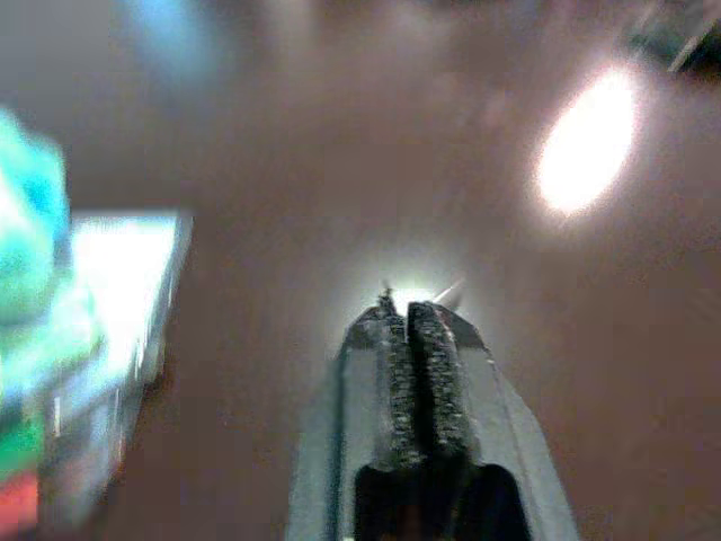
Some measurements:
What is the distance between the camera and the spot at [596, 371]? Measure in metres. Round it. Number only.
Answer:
0.15
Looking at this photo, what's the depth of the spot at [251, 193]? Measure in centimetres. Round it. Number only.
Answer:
21
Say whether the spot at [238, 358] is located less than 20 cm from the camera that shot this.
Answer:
Yes
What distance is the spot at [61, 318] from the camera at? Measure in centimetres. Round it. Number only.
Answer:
17
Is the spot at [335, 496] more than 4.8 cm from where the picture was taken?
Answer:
Yes
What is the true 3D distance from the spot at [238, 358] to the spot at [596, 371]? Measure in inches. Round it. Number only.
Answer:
5
